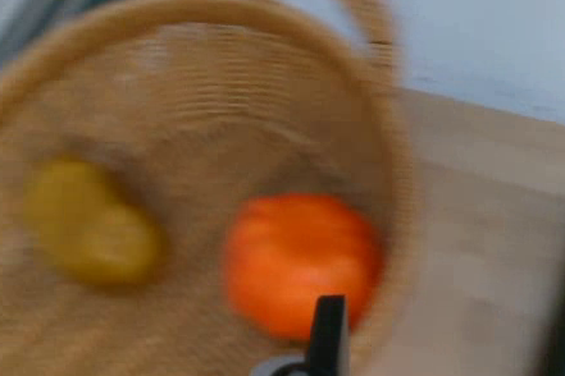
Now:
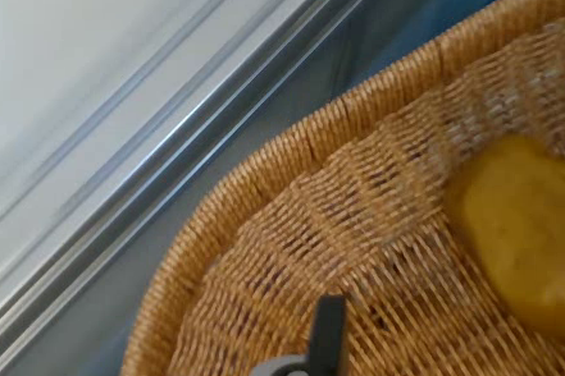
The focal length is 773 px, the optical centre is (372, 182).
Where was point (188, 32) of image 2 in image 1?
out of view
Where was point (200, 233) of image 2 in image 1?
out of view
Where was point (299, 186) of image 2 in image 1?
out of view
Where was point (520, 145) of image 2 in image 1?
[70, 160]
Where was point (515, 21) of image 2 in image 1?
[41, 72]
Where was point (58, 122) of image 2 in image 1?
out of view
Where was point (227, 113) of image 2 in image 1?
out of view
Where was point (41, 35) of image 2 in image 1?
out of view
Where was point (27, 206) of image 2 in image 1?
out of view
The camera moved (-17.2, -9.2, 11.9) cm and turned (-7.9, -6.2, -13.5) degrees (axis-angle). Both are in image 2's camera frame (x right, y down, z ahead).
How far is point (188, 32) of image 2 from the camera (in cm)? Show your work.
In image 1: out of view, so can't triangulate
Depth by eye ≈ 46.0 cm
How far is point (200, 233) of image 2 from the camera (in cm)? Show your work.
In image 1: out of view, so can't triangulate
Depth by eye ≈ 30.7 cm
